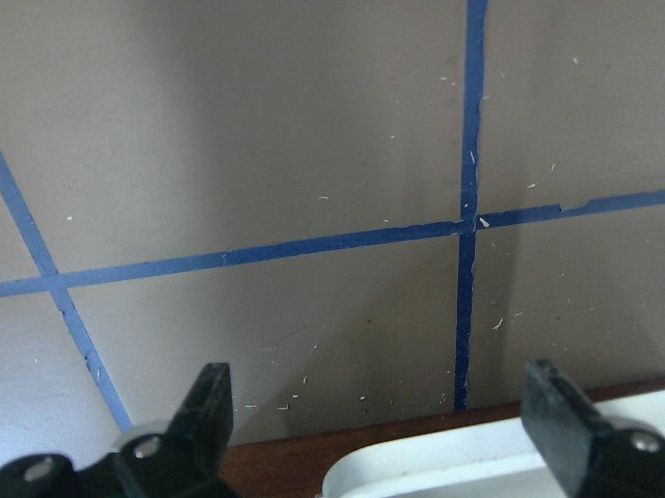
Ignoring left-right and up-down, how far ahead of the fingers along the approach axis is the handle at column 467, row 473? The handle at column 467, row 473 is 33 millimetres ahead.
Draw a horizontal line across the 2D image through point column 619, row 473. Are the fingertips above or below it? The fingertips appear above point column 619, row 473 in the 2D image.
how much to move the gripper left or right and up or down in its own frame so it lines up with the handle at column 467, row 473 Move 41 millimetres to the right and 64 millimetres down.
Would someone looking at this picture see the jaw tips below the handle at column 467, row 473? No.
